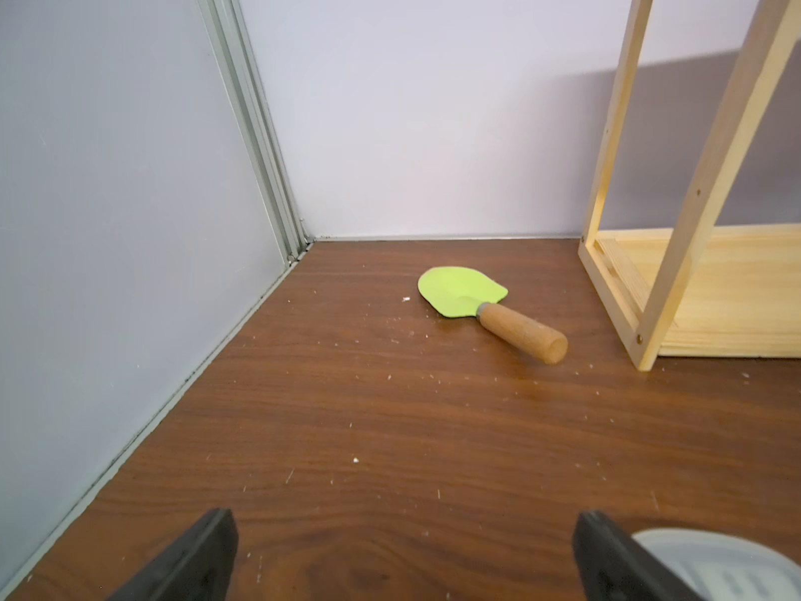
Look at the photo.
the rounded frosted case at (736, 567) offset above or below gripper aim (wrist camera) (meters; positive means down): 0.070
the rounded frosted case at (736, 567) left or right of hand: right
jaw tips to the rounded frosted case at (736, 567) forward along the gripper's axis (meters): 0.023
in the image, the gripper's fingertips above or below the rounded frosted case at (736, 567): above
